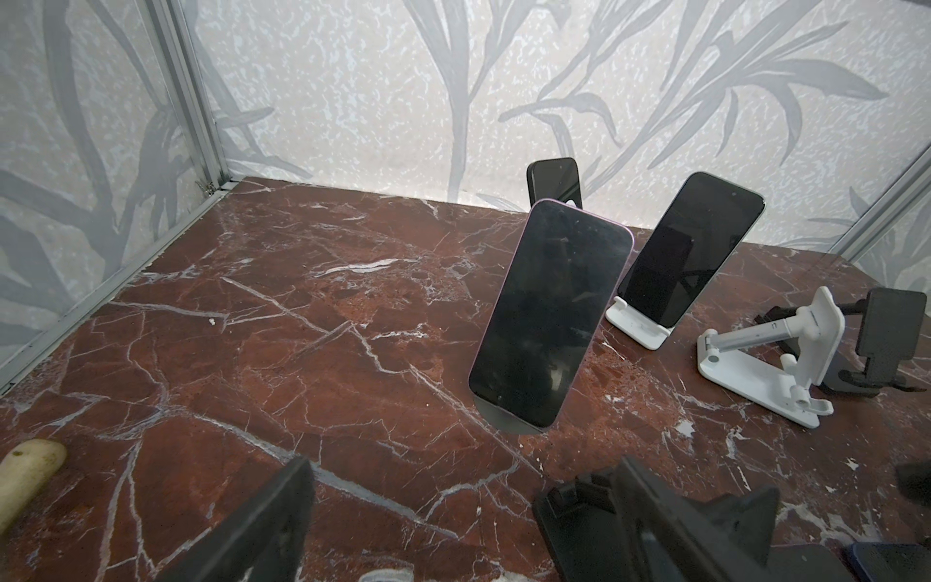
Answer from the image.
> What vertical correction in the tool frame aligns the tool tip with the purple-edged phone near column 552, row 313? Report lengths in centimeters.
Down 3 centimeters.
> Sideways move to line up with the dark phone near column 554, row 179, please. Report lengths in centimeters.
Right 9 centimeters.
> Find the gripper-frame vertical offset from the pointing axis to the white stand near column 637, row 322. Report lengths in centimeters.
Down 12 centimeters.
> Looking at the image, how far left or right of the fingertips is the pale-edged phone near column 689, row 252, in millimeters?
Right 237 millimeters.
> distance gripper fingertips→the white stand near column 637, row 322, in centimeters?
36 centimeters.
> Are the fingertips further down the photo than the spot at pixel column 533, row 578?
No.
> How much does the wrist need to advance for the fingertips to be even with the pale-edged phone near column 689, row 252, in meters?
0.26 meters.
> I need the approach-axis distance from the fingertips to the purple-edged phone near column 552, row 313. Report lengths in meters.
0.14 meters.
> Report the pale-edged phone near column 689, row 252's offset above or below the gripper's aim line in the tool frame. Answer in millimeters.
Down 34 millimeters.
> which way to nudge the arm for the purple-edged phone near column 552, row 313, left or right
Right.
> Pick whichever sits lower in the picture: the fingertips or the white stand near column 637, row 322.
The fingertips.
